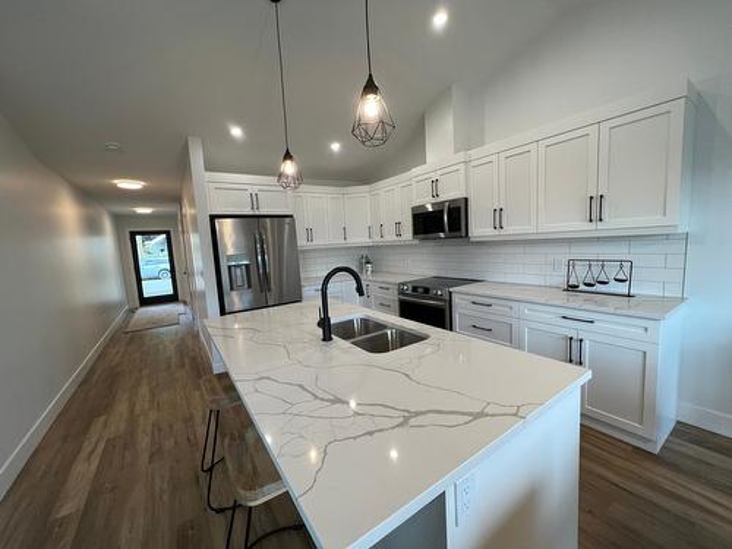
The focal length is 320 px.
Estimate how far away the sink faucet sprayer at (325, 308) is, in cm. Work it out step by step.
Edges: (356, 271), (317, 325)
Actual span ≈ 34.7 cm
Span in pixels = √((356 − 317)² + (325 − 271)²) = 67 px
Distance from the camera = focal length × actual span / span in pixels = 320 × 34.7 / 67 = 165.7 cm
